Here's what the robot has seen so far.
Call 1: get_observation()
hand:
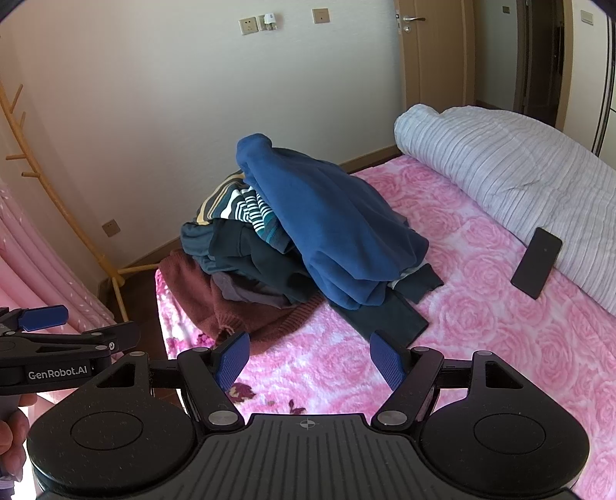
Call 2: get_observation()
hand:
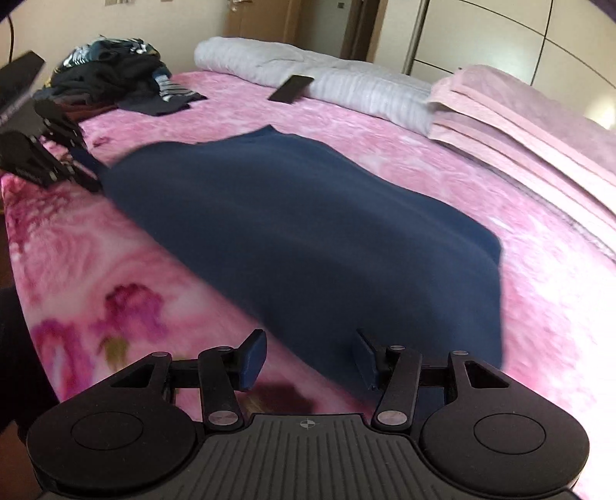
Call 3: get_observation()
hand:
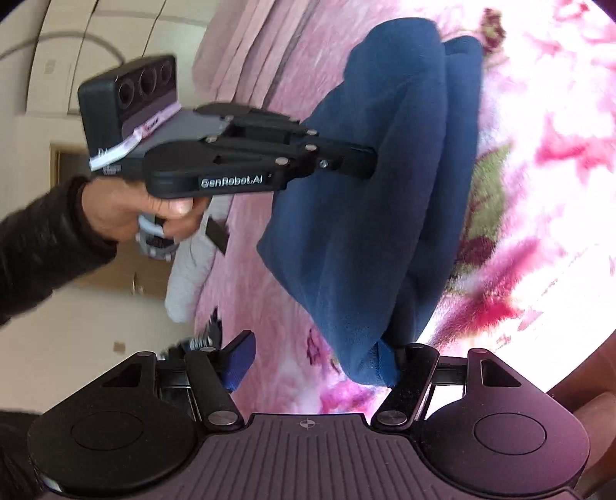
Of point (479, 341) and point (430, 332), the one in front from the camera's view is point (479, 341).
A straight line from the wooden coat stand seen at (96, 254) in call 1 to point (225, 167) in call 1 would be 71.6 cm long.
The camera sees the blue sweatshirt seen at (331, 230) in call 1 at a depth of 39.7 cm.
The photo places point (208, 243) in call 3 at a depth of 93.5 cm.
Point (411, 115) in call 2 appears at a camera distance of 70.4 cm.
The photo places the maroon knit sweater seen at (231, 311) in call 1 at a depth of 46.3 cm.
